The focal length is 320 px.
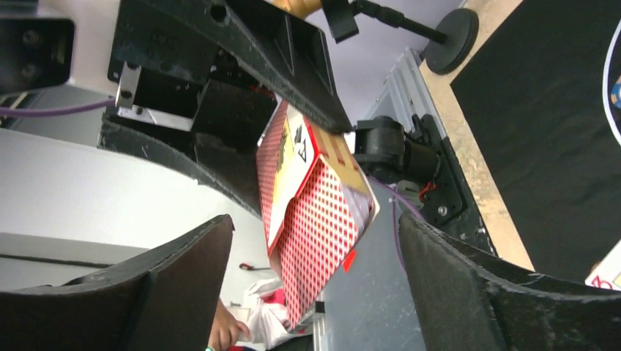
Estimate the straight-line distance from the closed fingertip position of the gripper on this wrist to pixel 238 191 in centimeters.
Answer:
6.1

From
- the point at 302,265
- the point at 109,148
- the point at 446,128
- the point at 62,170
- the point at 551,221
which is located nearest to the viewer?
the point at 302,265

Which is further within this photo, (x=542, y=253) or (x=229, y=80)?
(x=542, y=253)

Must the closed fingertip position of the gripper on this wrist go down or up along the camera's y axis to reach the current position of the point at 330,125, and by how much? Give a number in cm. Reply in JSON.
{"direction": "up", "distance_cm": 5.1}

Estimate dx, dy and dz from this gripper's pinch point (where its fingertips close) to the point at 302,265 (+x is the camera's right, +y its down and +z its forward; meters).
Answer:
(-0.004, 0.009, -0.016)

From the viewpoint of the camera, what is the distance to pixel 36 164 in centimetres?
241.0

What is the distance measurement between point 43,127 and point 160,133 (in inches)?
130.12

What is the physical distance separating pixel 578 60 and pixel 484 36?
0.166m

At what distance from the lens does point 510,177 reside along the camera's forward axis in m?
0.394

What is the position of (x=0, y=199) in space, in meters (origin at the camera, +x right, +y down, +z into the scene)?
(-2.212, 0.136, 2.203)

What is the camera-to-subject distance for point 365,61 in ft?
2.276

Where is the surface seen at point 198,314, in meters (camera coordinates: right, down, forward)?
(-0.040, 0.046, 0.107)

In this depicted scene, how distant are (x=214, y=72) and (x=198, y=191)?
268.4 centimetres

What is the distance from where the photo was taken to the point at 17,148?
2429mm

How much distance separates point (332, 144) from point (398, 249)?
0.473 meters

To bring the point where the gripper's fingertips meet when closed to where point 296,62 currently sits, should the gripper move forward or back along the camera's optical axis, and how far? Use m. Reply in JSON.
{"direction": "forward", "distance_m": 0.021}

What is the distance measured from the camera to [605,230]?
11.46 inches

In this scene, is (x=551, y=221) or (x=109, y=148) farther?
(x=551, y=221)

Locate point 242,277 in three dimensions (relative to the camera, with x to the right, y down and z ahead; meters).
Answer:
(-0.590, 0.775, 2.516)

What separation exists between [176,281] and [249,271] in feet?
8.588

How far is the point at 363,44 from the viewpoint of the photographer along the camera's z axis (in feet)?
2.178

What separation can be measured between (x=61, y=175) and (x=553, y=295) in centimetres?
309.8

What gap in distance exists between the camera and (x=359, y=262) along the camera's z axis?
682 millimetres

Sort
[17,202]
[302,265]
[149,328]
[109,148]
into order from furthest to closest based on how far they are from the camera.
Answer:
[17,202] > [109,148] > [302,265] > [149,328]

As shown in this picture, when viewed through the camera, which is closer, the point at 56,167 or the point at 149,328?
the point at 149,328

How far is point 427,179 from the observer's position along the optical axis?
50.4 cm

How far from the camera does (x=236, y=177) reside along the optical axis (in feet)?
0.641
